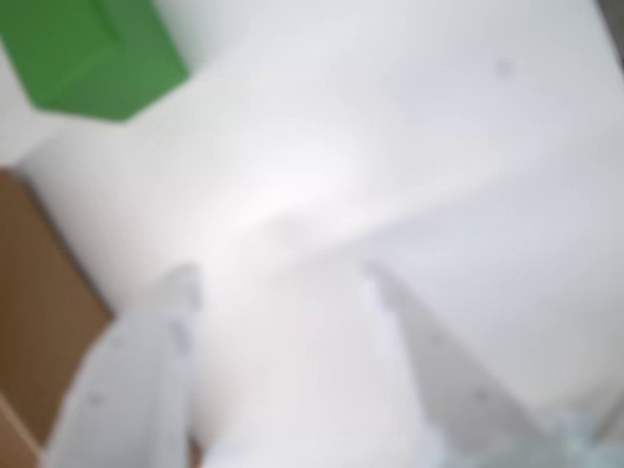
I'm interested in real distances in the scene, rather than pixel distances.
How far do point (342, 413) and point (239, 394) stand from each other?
3.2cm

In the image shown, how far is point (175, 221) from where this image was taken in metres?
0.252

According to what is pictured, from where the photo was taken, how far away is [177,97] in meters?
0.244

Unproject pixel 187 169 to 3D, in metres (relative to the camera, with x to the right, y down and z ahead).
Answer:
(-0.037, -0.016, 0.248)

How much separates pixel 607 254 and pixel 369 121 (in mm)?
73

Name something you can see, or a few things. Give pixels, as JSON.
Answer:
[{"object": "box", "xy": [34, 311]}, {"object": "cube", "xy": [88, 55]}]

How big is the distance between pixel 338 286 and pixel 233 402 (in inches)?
1.99

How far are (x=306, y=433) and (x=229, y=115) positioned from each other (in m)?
0.099

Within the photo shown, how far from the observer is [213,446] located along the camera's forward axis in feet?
0.857

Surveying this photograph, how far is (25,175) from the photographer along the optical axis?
26.1cm

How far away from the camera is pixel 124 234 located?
25.6 centimetres

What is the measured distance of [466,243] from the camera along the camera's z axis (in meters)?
0.233

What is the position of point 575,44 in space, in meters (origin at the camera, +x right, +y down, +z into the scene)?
(0.065, -0.045, 0.212)

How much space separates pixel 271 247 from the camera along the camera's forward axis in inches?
9.73

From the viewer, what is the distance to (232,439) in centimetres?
25.9
